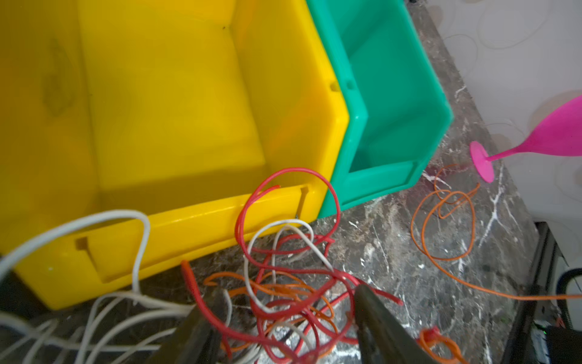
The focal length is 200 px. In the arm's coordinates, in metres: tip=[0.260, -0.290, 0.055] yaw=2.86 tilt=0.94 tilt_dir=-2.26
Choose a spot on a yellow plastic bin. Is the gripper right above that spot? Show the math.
Yellow plastic bin: at (162, 101)
Spot straight below the gripper: (257, 288)
Gap right in the image ≈ -0.073 m
Gap up in the image ≈ 0.107 m
Image right, in the arm's axes = (cos(yaw), sin(yaw)) = (cos(2.86), sin(2.86)) = (-0.961, 0.278)
Image up, in the arm's axes = (-sin(yaw), cos(yaw)) = (-0.278, -0.961)
Move = gap right × image right + gap up × image up = -0.073 × (-0.961, 0.278) + 0.107 × (-0.278, -0.961) = (0.040, -0.123) m
Target = tip + move = (0.260, -0.290) + (0.040, -0.123) = (0.300, -0.413) m
Distance to move = √(0.040² + (-0.123)²) = 0.129 m
Lined up (within 0.02 m)? 0.129 ≥ 0.02, so no
